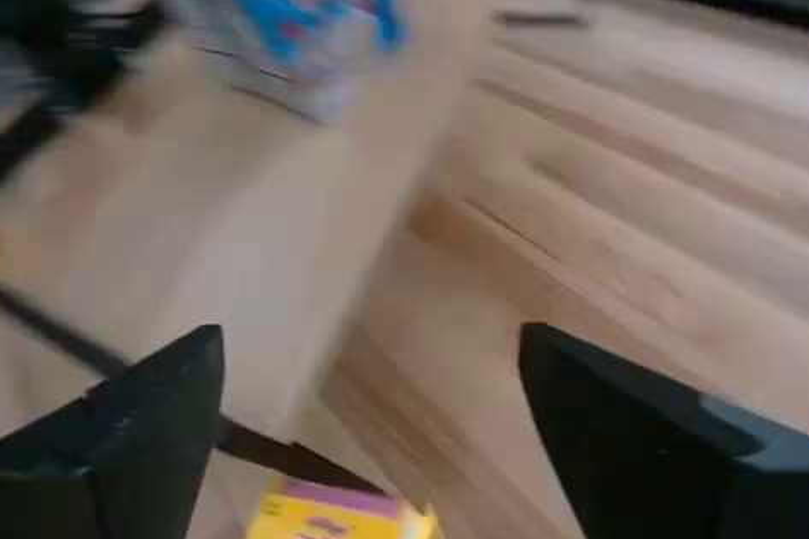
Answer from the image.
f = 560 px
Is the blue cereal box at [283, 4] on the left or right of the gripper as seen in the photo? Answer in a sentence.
Aligning the TCP with the blue cereal box at [283, 4] requires a shift to the left.

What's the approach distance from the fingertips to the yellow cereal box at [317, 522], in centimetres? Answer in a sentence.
The yellow cereal box at [317, 522] lies ahead of the gripper tips, along the gripper axis, by 7.2 cm.

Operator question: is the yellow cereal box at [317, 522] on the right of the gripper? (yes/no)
no

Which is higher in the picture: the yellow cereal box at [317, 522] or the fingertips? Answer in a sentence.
In the picture, the fingertips appear higher than the yellow cereal box at [317, 522].

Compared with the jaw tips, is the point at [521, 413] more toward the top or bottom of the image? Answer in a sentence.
The point at [521, 413] is nearer the bottom of the image than the jaw tips.

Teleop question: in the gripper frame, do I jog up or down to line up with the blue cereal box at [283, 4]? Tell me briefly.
The gripper should go up.

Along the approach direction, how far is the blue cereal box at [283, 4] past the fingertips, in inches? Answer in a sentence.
The gripper's remaining advance to be level with the blue cereal box at [283, 4] is 7.6 in.

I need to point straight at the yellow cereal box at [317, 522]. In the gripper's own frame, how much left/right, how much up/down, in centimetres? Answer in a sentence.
The gripper should go 1.5 cm to the left and 12.3 cm down.

